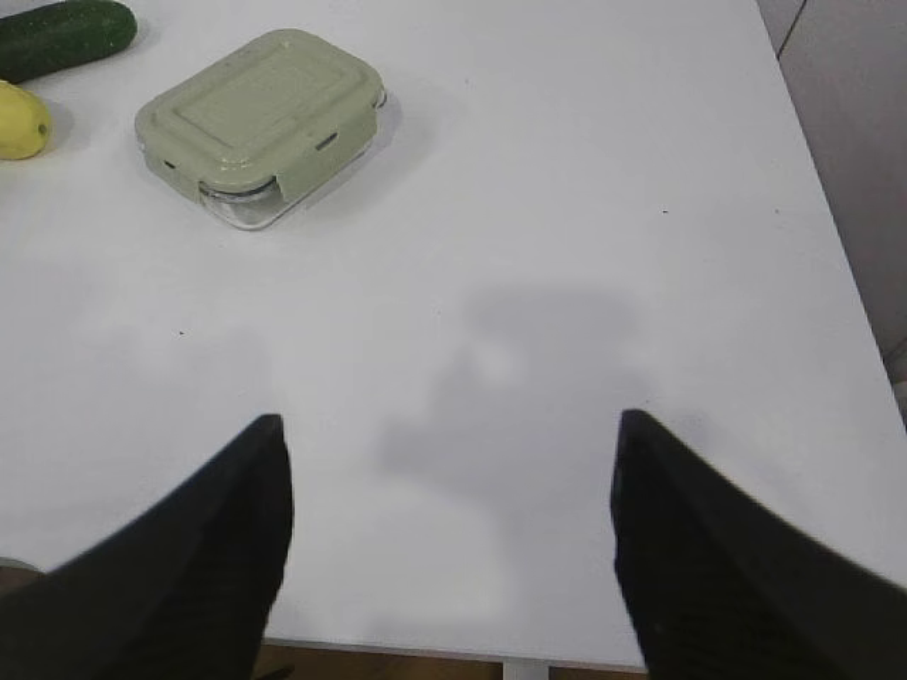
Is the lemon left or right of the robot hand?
left

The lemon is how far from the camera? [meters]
0.441

